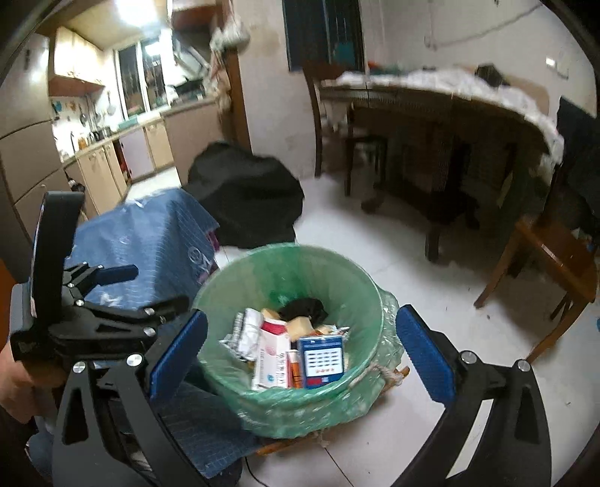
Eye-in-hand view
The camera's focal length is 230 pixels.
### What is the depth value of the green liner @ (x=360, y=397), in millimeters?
193mm

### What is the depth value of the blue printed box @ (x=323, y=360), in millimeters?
248mm

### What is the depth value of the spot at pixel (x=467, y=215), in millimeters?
1103mm

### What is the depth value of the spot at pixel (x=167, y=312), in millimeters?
150mm

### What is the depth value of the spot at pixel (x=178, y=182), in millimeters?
2133mm

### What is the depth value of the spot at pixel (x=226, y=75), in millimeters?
1147mm

